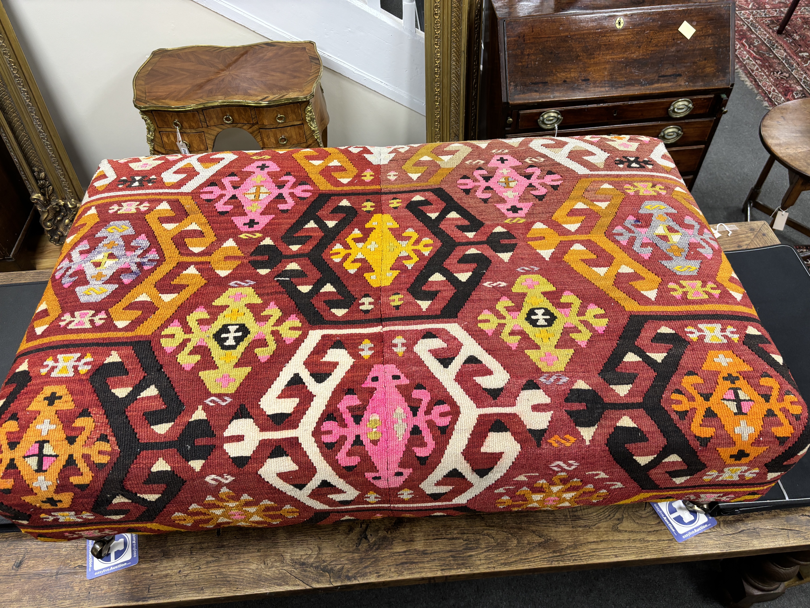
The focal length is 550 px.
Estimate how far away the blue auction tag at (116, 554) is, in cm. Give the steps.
Edge pixels: (86, 556), (138, 556)
True size ≈ 12.0 cm
Apparent size = 138 − 86 = 52 px
Depth = focal length × true size / apparent size = 550 × 12.0 / 52 = 126.9 cm
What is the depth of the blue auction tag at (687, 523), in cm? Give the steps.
Edge pixels: (653, 502), (681, 541)
True size ≈ 11.6 cm
Apparent size = √((681 − 653)² + (541 − 502)²) = 48 px
Depth = focal length × true size / apparent size = 550 × 11.6 / 48 = 132.9 cm
